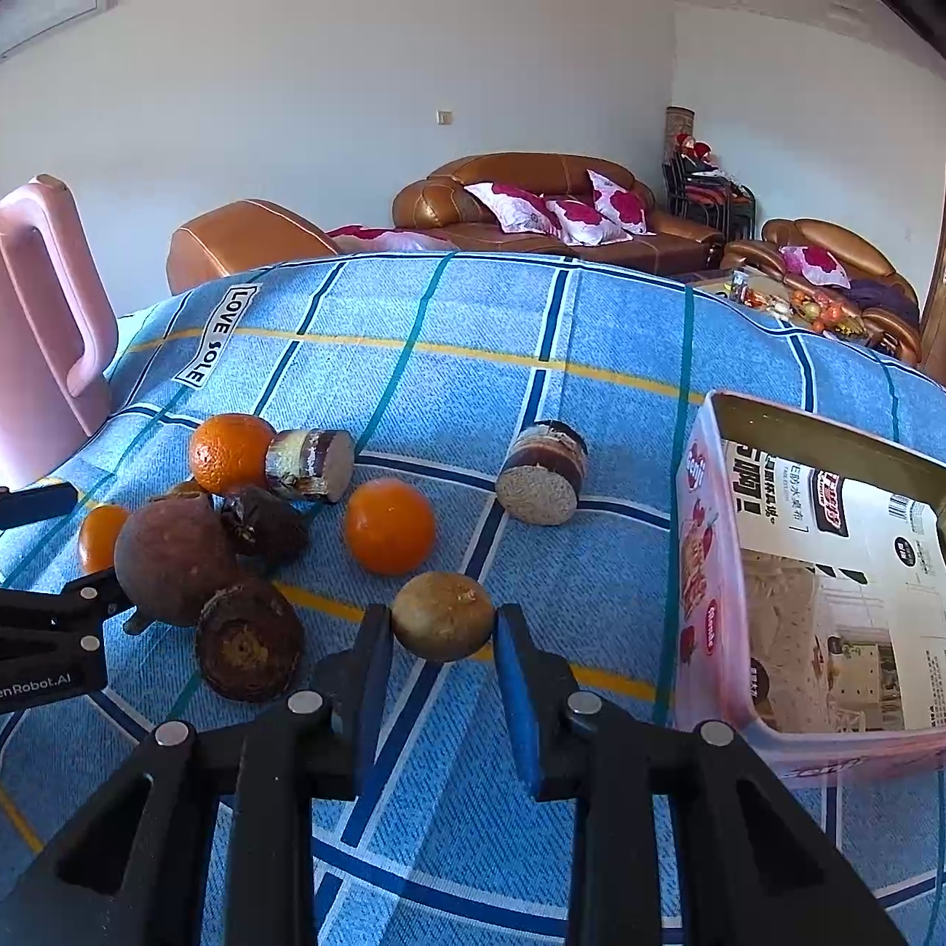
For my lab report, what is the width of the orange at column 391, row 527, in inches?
about 1.3 in
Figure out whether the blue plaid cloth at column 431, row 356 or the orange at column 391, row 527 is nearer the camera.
the orange
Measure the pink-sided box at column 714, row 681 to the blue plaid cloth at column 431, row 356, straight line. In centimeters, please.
about 21.4 cm
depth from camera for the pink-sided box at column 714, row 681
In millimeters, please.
about 94 mm
